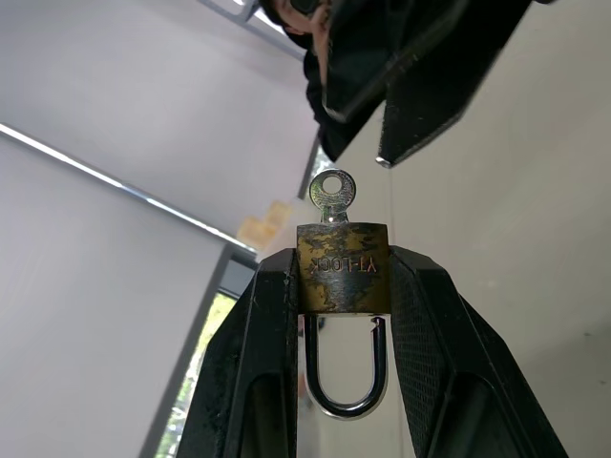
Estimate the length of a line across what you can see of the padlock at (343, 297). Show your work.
Actual size ≈ 6.7 cm
Opposite edges: (341, 171), (346, 419)
Size in the image = √((346 - 341)² + (419 - 171)²) = 248 px
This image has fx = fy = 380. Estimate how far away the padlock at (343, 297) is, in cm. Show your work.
Depth = focal length · actual size / size in the image = 380 · 6.7 / 248 = 10.3 cm
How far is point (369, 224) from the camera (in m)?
0.097
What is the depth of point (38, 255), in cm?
84.7
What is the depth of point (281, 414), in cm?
6.2
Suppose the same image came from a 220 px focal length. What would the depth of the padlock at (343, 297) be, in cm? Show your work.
Depth = focal length · actual size / size in the image = 220 · 6.7 / 248 = 5.9 cm
